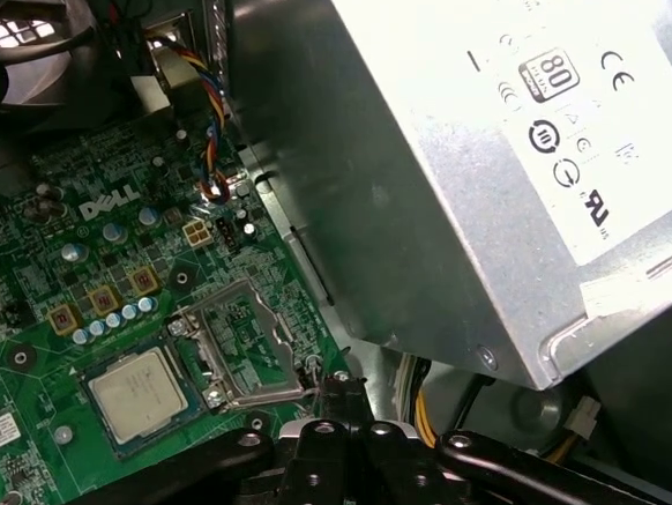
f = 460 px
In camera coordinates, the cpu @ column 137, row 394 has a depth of 0.19 meters.
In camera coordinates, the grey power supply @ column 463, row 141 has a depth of 0.09 meters.
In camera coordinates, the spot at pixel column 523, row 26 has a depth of 0.09 meters.
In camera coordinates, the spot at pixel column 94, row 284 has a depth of 0.20 meters.
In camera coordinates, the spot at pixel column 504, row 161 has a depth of 0.09 meters.
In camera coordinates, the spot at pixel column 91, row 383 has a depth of 0.19 meters.
